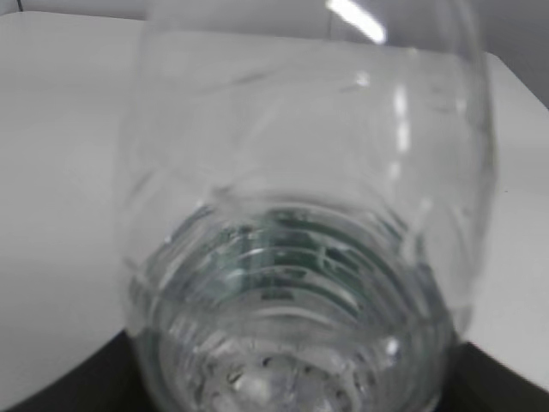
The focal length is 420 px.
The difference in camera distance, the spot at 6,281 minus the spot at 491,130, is -14.4 cm.
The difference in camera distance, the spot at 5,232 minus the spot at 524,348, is 4.6 cm.
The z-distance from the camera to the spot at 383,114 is 35.3 cm.
